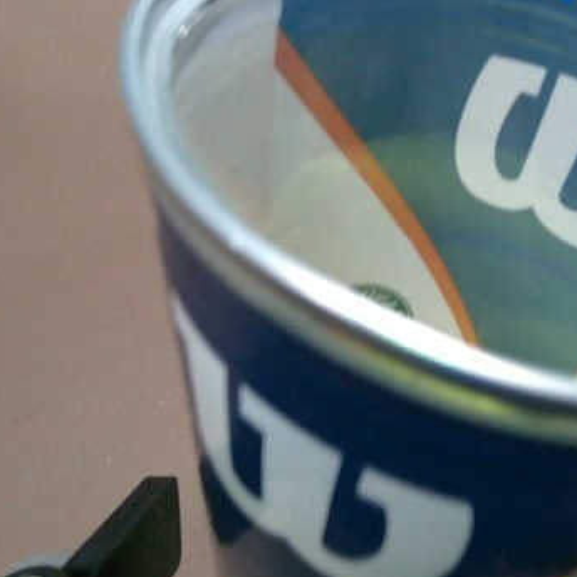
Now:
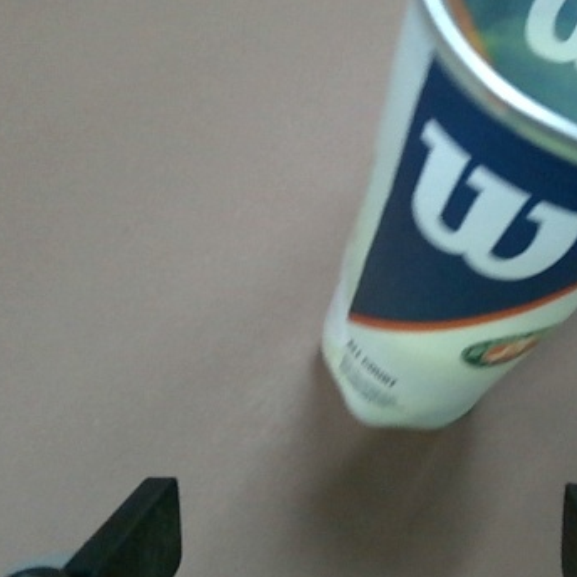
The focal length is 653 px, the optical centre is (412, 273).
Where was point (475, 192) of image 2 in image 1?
[257, 434]
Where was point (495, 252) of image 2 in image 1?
[329, 544]
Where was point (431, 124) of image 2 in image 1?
[177, 299]
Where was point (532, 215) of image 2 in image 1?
[363, 491]
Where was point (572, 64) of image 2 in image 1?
[530, 212]
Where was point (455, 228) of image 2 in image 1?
[257, 492]
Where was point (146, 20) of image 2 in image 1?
[102, 184]
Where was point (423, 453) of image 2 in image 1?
out of view
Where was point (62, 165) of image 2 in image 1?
out of view
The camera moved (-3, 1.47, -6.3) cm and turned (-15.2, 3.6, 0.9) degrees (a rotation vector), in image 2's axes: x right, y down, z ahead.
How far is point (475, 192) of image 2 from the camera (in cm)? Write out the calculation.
In image 1: (257, 434)
Lens distortion: small
Without the rotation = (257, 434) rotated by (15.2, -3.6, -0.9) degrees = (219, 261)
Shift in x = 219 - 475 = -256 px
Pixels from centre = 219 - 412 = -193 px
Depth = (focal length · move right - pixels from centre · move ahead) / shift = (653 · (-3) - (-193) · (-6.3)) / (-256) = (-1959 - 1215.9) / (-256) = -3174.9 / (-256) = 12.4 cm
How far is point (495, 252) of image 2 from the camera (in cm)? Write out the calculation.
In image 1: (329, 544)
Lens distortion: small
Without the rotation = (329, 544) rotated by (15.2, -3.6, -0.9) degrees = (297, 360)
Shift in x = 297 - 495 = -198 px
Pixels from centre = 297 - 412 = -115 px
Depth = (focal length · move right - pixels from centre · move ahead) / shift = (653 · (-3) - (-115) · (-6.3)) / (-198) = (-1959 - 724.5) / (-198) = -2683.5 / (-198) = 13.6 cm
